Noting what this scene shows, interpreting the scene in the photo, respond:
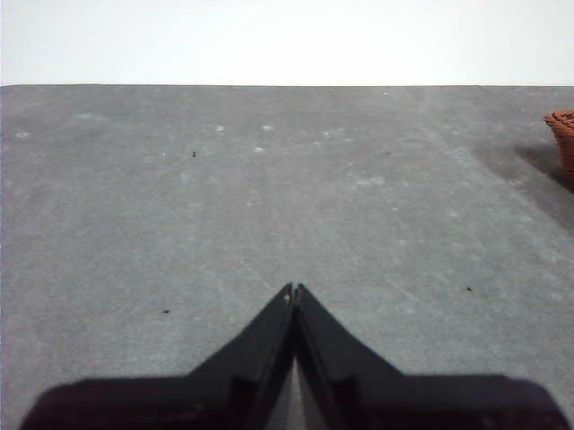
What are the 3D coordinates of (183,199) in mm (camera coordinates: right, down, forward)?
(-105, -16, 388)

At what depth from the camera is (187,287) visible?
0.291 metres

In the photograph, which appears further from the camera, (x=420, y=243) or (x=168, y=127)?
(x=168, y=127)

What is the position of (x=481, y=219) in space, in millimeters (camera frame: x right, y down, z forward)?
(176, 3, 384)

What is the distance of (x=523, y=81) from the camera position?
0.764 m

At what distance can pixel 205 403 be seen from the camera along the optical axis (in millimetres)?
53

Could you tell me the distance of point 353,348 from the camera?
90 millimetres

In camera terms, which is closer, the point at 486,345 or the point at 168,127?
the point at 486,345

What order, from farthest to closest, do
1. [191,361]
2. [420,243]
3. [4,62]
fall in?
[4,62], [420,243], [191,361]

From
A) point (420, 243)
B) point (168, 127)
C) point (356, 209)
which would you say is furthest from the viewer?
point (168, 127)

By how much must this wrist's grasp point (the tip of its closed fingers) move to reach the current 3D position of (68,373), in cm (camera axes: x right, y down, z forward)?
(-12.7, 6.2, 9.8)

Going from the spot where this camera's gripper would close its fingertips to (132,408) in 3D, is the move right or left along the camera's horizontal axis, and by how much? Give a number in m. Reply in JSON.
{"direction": "left", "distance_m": 0.021}

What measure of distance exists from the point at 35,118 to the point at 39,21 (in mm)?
182

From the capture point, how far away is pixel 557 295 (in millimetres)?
302

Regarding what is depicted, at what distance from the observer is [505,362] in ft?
0.821

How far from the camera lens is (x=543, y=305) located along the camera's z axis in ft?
0.959

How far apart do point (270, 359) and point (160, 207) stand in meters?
0.314

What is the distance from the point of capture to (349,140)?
52.4 cm

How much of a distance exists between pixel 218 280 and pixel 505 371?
0.195 meters

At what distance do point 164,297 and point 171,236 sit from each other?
0.070 metres

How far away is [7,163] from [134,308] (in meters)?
0.276

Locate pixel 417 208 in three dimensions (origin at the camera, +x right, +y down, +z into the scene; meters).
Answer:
(0.120, -0.007, 0.396)

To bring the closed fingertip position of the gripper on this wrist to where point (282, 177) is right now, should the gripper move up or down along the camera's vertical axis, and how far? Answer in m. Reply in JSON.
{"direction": "up", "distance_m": 0.067}

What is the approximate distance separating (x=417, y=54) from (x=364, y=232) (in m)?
0.485

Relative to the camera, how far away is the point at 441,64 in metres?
0.726

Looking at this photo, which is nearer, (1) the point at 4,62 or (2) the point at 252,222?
(2) the point at 252,222

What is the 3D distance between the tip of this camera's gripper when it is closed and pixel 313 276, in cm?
17.6
